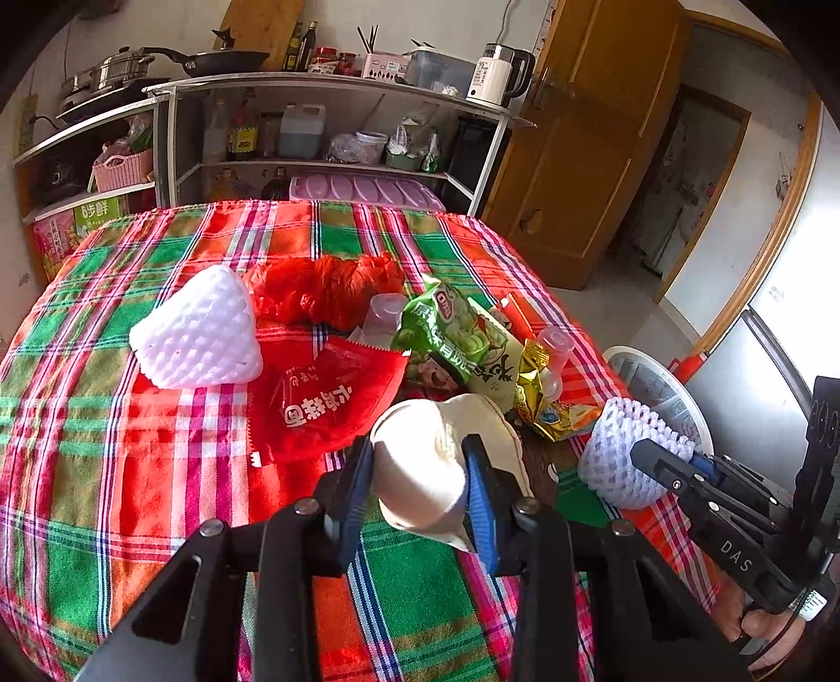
Operator: Report the vector from the camera to the green snack packet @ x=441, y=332 as three numbers in centimetres, with axes x right, y down, z forward.
Robot: (1.4, -1.5, 16.8)
